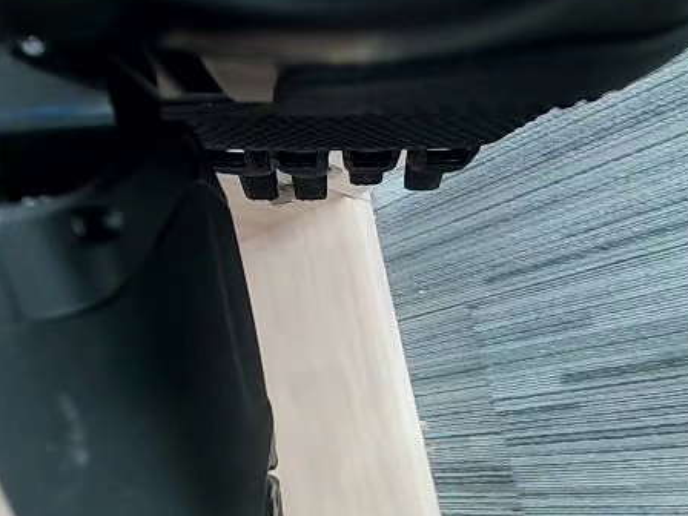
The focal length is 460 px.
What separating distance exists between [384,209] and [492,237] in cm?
18.1

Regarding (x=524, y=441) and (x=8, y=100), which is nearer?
(x=8, y=100)

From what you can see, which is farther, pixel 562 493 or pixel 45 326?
pixel 562 493

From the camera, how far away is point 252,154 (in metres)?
0.112

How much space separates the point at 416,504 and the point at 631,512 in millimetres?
261

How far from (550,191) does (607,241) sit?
9.3 centimetres

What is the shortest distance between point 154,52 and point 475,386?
646 mm

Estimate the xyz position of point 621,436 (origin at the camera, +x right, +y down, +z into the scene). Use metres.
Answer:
(0.324, 0.209, 0.528)

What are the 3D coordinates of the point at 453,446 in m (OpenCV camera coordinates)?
(0.157, 0.269, 0.646)

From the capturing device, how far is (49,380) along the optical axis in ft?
0.177

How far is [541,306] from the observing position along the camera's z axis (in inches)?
23.27

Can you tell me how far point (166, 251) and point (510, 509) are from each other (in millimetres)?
675

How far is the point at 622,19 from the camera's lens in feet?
0.174

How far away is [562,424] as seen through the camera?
56.5cm

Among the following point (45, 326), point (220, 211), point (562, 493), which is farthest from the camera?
point (562, 493)

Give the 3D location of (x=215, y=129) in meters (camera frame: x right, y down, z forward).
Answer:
(-0.021, -0.021, 0.079)

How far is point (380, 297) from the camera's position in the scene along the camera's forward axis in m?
0.693

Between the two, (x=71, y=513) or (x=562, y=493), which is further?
(x=562, y=493)

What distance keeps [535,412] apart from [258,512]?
589 millimetres

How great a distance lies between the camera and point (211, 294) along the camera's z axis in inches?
2.67

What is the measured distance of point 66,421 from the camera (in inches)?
2.21

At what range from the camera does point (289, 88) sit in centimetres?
6.4

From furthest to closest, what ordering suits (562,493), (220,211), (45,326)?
(562,493)
(220,211)
(45,326)
